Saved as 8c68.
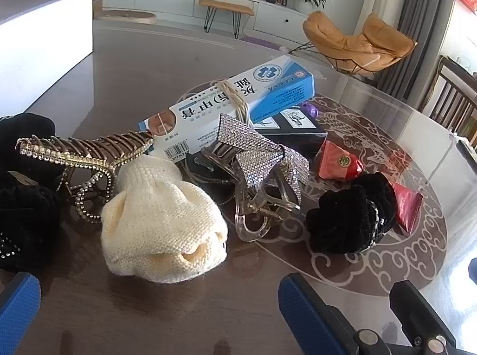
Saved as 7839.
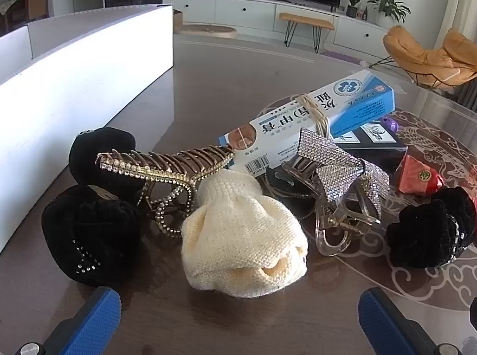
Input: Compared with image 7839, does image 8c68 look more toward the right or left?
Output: right
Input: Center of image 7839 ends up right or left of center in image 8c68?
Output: left
